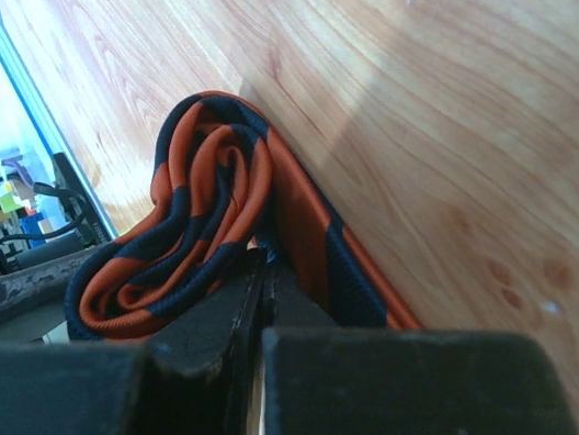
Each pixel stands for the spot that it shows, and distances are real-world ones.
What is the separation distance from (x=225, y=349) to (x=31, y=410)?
0.148 feet

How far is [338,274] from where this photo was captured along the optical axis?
4.62 inches

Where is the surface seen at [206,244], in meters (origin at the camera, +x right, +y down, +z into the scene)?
(-0.020, 0.006, 0.115)

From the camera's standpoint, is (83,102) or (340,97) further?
(83,102)

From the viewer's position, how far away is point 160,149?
0.420 ft

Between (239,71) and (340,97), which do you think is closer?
(340,97)

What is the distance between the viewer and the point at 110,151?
28.4 cm

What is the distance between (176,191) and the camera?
4.67 inches

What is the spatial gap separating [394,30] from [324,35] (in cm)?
2.0

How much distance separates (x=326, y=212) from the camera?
11.8cm

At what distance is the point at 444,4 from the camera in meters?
0.075

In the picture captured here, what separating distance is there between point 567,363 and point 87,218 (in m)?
0.380

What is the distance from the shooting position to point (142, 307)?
0.339ft

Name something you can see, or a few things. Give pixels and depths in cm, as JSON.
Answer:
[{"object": "small coil", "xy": [177, 222], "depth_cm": 11.5}]

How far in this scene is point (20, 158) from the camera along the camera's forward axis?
69.5cm

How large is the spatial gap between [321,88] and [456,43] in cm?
3.7

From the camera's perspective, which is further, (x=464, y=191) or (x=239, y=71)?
(x=239, y=71)

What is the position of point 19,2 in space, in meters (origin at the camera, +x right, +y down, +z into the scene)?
(-0.198, -0.157, 0.336)
